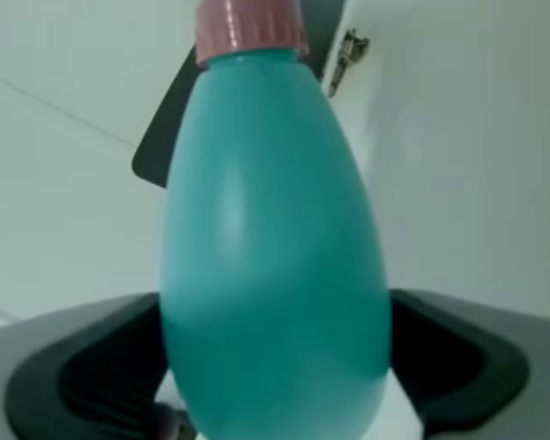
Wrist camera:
Query: For the collar near (248,23) and the spot at pixel (52,165), whose distance to the camera is larger?
Result: spot at pixel (52,165)
Query: The spot at pixel (411,142) or the spot at pixel (395,15), which one's closer?
Result: spot at pixel (411,142)
Query: What's the depth of the spot at pixel (64,41) in this frame (centimetres)? Digits only.
Result: 44.1
Query: what is distance of the spot at pixel (366,366) to the camera
Use centimetres. Digits only.
Result: 8.5
